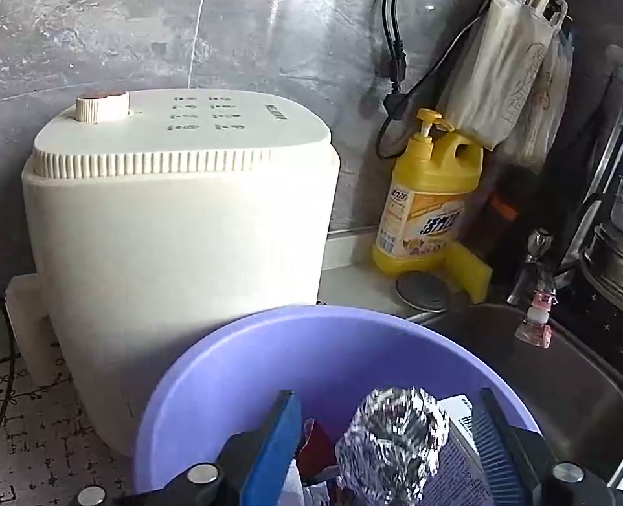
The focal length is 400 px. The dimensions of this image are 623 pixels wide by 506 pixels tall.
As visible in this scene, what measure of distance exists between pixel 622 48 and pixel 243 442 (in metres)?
0.742

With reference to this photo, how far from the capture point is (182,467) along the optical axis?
16.3 centimetres

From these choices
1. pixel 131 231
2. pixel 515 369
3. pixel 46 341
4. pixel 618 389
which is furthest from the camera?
pixel 515 369

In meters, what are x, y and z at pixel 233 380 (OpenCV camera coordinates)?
(-0.045, 0.069, 0.211)

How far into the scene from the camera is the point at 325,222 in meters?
0.246

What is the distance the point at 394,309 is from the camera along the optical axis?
513mm

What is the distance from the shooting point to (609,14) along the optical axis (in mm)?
449

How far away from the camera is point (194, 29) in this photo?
0.334 metres

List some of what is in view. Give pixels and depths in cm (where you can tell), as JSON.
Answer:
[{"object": "foil ball", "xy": [392, 456]}, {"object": "purple bucket", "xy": [203, 401], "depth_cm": 19.2}]

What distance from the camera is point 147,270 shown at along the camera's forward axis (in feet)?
0.623

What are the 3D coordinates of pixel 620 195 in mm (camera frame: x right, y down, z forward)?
(491, -112, 503)

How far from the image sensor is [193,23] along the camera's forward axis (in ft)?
1.081

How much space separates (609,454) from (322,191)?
502mm

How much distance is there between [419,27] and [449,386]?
0.441 m

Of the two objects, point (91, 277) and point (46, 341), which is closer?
point (91, 277)

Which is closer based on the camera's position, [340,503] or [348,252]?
[340,503]

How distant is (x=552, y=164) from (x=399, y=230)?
301 mm

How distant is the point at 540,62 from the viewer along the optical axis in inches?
17.78
